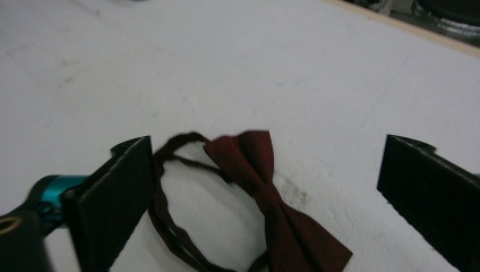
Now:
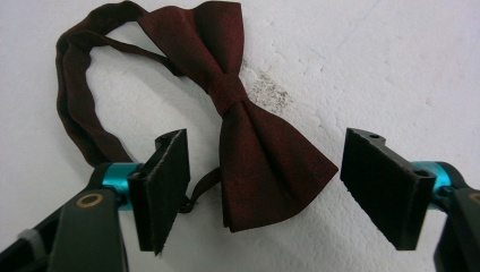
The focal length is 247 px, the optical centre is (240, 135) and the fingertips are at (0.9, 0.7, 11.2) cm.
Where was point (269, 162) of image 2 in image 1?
[302, 249]
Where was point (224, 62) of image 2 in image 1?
[264, 175]
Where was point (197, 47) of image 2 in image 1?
[244, 164]
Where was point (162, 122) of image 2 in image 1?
[217, 218]
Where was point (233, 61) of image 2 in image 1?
[269, 174]
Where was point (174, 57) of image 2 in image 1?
[228, 171]
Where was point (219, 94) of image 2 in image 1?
[262, 198]
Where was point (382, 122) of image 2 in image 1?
[380, 214]
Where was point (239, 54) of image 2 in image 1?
[272, 168]
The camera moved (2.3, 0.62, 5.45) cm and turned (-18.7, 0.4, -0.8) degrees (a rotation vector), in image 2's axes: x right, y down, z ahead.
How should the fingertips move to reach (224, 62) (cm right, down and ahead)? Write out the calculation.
In image 1: (264, 175)
Lens distortion: small
With the camera's turn undone = (264, 175) rotated by (18.7, -0.4, 0.8) degrees = (262, 94)
Shift in x = 262 − 224 = 38 px
Pixels from centre = 262 − 240 = 22 px
Depth = (focal length × move right − pixels from centre × move ahead) / shift = (247 × 2.3 − 22 × 5.45) / 38 = (568.1 − 119.9) / 38 = 448.2 / 38 = 11.8 cm
Right of the camera = (x − centre x) × depth / focal length = (224 − 240) × 11.8 / 247 = -0.8 cm
Down from the camera = (y − centre y) × depth / focal length = (62 − 135) × 11.8 / 247 = -3.5 cm
From the fingertips = (right, down, depth) − fingertips = (-0.8, -3.5, 11.8) − (0.9, 0.7, 11.2) = (-1.7, -4.2, 0.6) cm
Between the fingers? no
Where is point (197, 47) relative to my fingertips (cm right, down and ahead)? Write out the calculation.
In image 1: (244, 164)
Lens distortion: small
With the camera's turn undone = (244, 164) rotated by (18.7, -0.4, 0.8) degrees = (242, 83)
Shift in x = 242 − 197 = 45 px
Pixels from centre = 242 − 240 = 2 px
Depth = (focal length × move right − pixels from centre × move ahead) / shift = (247 × 2.3 − 2 × 5.45) / 45 = (568.1 − 10.9) / 45 = 557.2 / 45 = 12.4 cm
Right of the camera = (x − centre x) × depth / focal length = (197 − 240) × 12.4 / 247 = -2.2 cm
Down from the camera = (y − centre y) × depth / focal length = (47 − 135) × 12.4 / 247 = -4.4 cm
From the fingertips = (right, down, depth) − fingertips = (-2.2, -4.4, 12.4) − (0.9, 0.7, 11.2) = (-3.1, -5.1, 1.2) cm
Between the fingers? no
